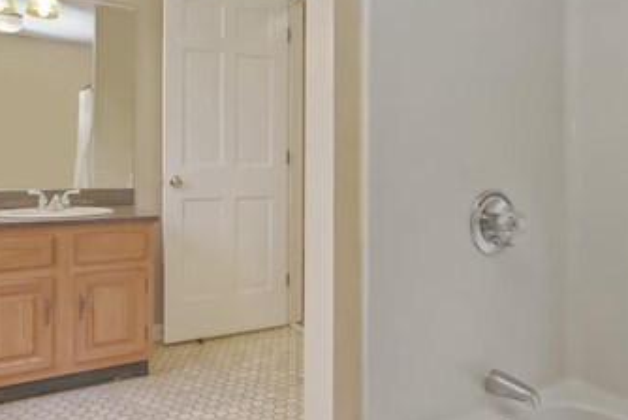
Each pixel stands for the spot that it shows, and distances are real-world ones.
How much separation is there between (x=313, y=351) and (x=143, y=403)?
1.32m

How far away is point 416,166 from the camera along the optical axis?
3.79ft

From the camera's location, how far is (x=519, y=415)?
1.31m

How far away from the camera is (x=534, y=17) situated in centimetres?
138

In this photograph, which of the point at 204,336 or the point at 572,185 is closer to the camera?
the point at 572,185

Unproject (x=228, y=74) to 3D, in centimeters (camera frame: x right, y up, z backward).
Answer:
(-52, 82, -285)

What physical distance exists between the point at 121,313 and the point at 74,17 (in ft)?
5.31

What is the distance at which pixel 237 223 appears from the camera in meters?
2.96

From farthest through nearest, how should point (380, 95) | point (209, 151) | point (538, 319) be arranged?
point (209, 151) → point (538, 319) → point (380, 95)

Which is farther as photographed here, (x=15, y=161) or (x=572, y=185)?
(x=15, y=161)

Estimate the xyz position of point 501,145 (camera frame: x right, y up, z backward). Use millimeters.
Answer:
(494, 176, -1321)

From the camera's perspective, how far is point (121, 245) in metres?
2.32

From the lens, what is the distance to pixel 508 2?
1.31 metres

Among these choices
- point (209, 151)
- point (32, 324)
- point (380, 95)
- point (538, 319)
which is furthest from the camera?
point (209, 151)

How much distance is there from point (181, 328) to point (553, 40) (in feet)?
7.69

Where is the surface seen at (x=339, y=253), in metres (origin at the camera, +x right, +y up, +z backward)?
(0.05, -0.09, -1.11)

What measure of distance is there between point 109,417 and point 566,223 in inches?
73.5

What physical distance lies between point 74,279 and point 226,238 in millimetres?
931

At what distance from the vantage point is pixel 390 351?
115cm

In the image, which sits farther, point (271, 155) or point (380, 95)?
point (271, 155)

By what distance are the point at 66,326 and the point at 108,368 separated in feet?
0.97

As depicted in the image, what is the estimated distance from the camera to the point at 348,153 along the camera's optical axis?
1105 mm

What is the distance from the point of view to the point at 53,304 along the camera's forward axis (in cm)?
217
